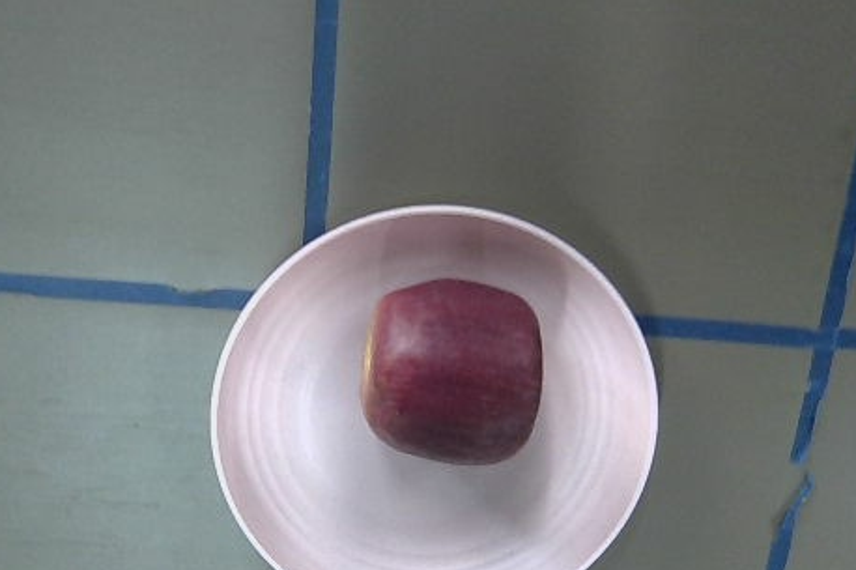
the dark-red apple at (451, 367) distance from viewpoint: 322 millimeters
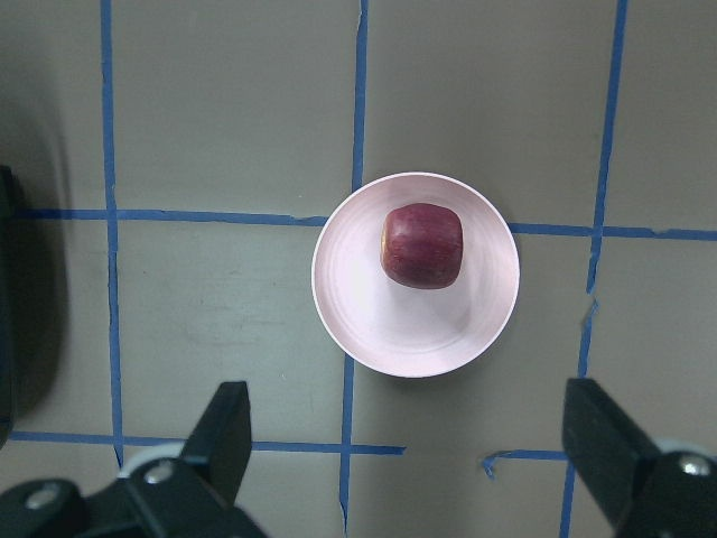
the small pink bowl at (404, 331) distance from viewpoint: 525 millimeters
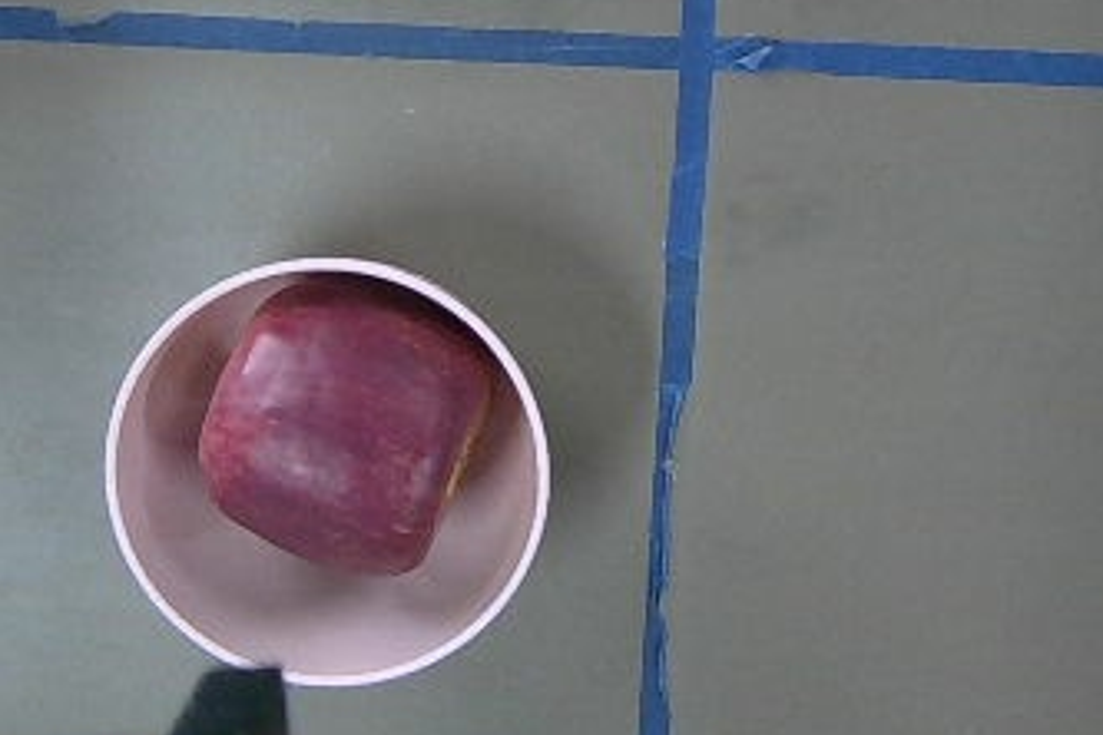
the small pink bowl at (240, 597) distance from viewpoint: 434 millimeters
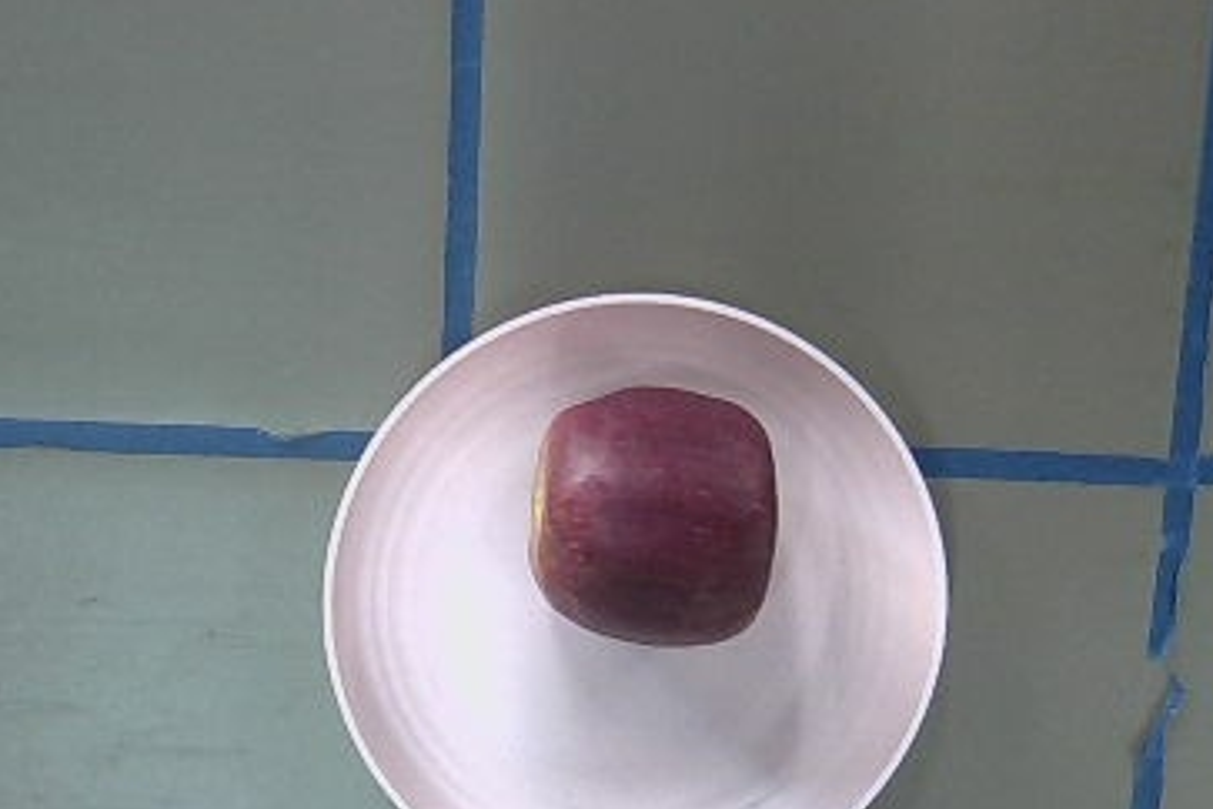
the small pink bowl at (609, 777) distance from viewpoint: 522 millimeters
